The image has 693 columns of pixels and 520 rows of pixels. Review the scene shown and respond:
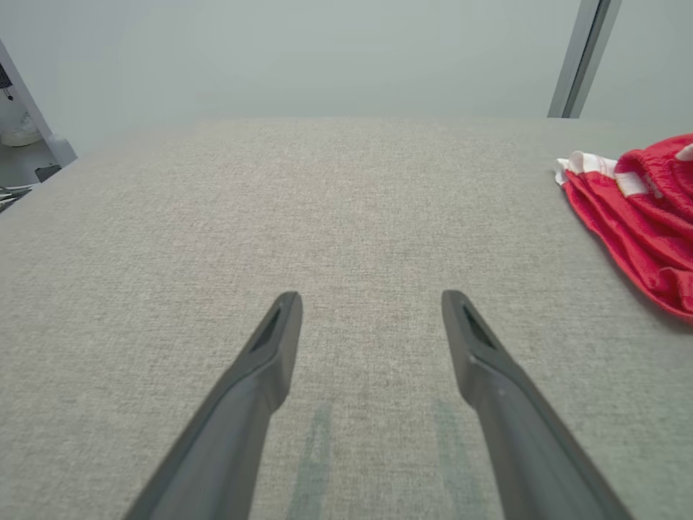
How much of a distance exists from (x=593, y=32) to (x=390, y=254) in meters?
0.641

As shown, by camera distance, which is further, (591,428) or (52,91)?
(52,91)

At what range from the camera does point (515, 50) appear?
57.1cm

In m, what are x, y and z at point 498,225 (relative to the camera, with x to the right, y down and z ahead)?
(0.093, -0.021, 0.209)

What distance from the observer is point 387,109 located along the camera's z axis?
0.655m

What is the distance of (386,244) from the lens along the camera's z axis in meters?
0.205

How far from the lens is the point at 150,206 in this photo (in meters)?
0.262

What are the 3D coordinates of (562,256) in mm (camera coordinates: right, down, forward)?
(120, -2, 186)

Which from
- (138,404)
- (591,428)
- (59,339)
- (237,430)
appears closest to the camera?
(237,430)

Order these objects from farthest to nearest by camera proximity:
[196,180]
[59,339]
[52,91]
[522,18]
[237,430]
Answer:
[52,91] → [522,18] → [196,180] → [59,339] → [237,430]

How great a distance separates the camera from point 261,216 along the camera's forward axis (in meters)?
0.237

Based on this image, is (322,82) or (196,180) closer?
(196,180)

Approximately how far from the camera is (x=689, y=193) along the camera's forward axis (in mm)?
176

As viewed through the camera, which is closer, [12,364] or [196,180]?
[12,364]

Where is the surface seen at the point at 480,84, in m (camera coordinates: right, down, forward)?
(0.235, -0.310, 0.612)

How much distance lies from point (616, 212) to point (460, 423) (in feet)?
0.522

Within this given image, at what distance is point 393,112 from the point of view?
2.156ft

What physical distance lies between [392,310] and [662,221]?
15.7 cm

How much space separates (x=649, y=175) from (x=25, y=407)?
0.339 metres

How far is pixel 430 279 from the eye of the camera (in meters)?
0.182

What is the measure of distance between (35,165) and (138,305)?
4.715 feet

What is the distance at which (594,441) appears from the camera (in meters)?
0.120

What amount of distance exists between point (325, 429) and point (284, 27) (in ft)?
2.107
